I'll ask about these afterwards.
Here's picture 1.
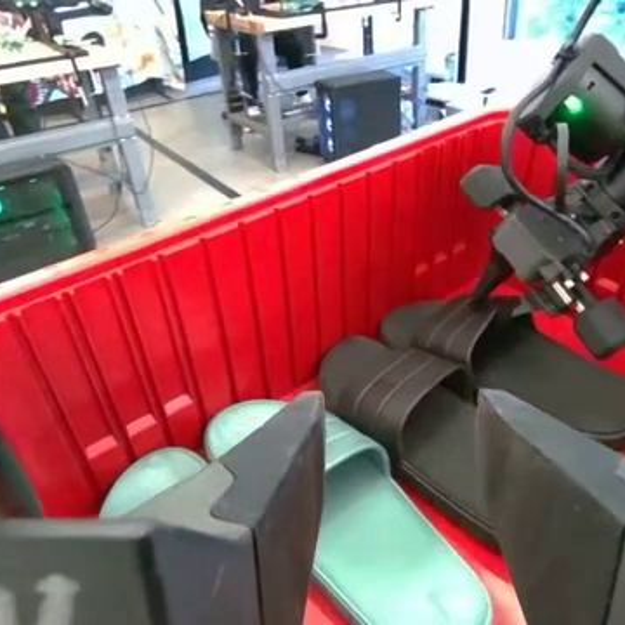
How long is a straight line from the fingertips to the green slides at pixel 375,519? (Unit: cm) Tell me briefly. Estimated at 32.2 centimetres.
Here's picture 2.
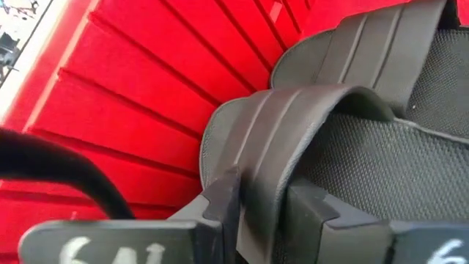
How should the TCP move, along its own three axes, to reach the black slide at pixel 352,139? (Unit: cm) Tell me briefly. Roughly 5.4 centimetres right, 0.8 centimetres up and 2.5 centimetres forward.
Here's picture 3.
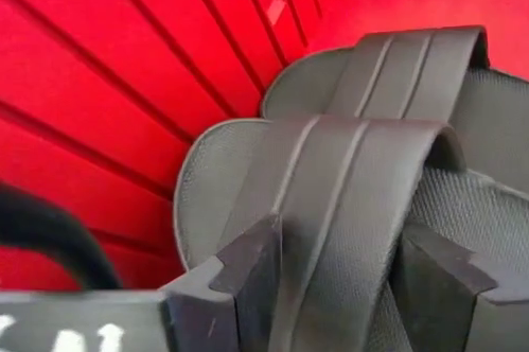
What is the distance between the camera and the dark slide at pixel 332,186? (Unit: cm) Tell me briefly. Maybe 10.3 centimetres.
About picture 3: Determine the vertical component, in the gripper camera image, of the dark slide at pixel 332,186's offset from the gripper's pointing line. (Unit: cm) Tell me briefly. Approximately 1.5 centimetres up.
